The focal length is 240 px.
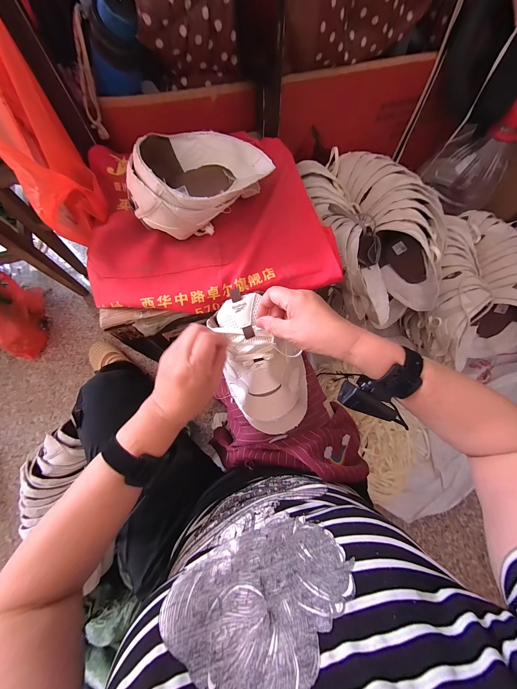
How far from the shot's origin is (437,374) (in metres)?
0.26

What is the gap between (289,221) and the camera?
1.447 feet

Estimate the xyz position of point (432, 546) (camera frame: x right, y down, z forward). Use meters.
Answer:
(0.521, 0.604, 0.722)

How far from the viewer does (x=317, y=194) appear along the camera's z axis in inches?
22.08

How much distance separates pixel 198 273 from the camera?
0.41 m

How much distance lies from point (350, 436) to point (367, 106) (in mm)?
741

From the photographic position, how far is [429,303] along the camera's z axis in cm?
58.1

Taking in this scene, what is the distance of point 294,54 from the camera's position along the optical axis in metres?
0.43

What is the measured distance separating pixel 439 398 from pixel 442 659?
195mm

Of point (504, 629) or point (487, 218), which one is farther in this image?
point (487, 218)

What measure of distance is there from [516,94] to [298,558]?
1.01 meters

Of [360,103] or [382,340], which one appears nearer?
[382,340]

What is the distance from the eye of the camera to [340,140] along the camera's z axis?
2.000ft

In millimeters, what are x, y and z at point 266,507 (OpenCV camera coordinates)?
(10, 190, 282)

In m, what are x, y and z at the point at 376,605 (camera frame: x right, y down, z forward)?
(0.082, 0.181, 0.167)

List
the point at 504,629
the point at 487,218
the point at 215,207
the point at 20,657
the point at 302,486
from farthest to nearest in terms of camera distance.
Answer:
the point at 487,218 > the point at 215,207 > the point at 302,486 > the point at 20,657 > the point at 504,629

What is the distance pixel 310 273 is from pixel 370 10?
0.49m

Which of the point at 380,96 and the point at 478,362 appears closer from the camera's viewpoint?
the point at 380,96

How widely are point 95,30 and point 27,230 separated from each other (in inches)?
22.83

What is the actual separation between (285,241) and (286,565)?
1.428 feet

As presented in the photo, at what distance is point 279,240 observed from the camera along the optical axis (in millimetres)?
433

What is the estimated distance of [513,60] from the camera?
1.657 feet

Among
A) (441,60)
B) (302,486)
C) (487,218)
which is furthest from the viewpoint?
(487,218)
